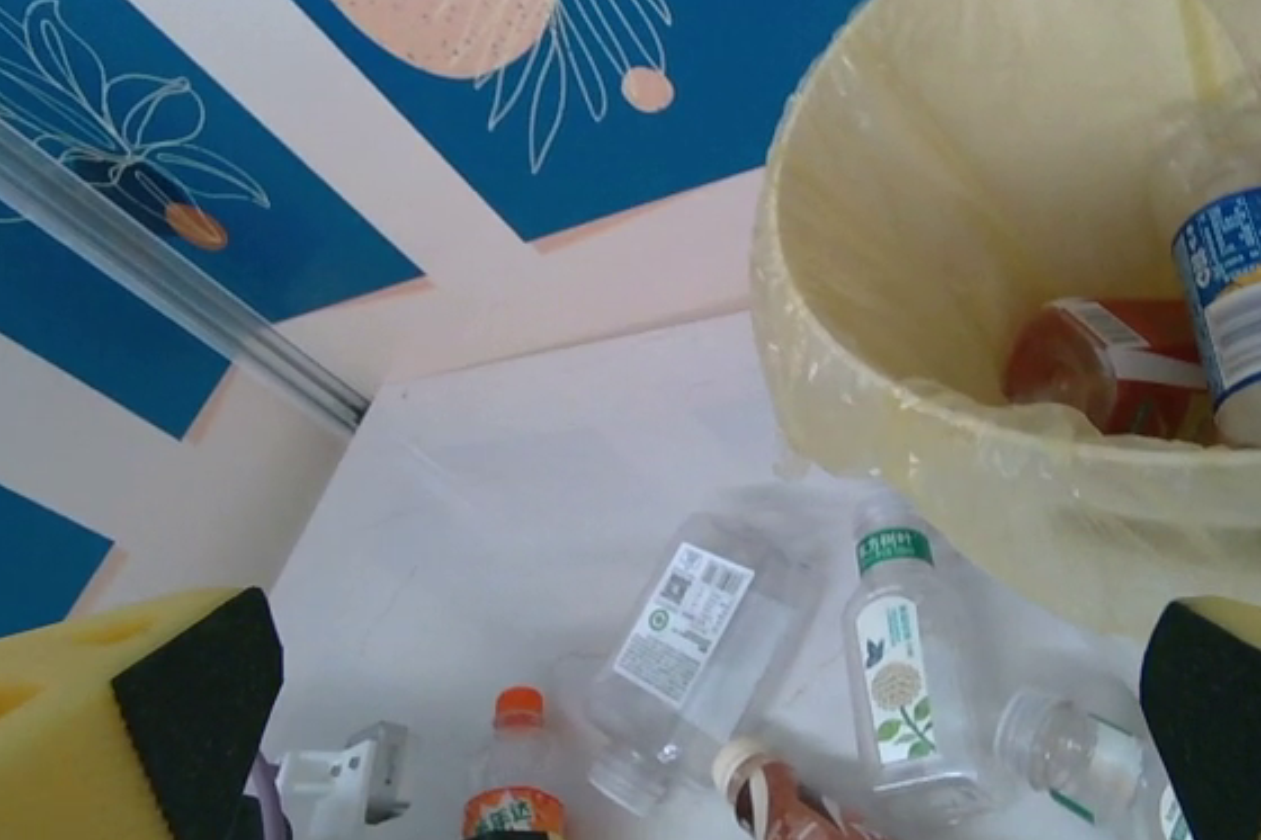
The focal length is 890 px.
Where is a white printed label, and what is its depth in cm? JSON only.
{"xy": [681, 627], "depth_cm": 50.6}
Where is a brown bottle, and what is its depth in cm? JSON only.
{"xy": [784, 814], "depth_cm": 41.5}
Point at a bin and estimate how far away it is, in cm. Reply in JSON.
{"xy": [955, 183], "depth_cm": 36.2}
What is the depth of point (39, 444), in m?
0.769
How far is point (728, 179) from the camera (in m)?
0.635
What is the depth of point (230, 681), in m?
0.086
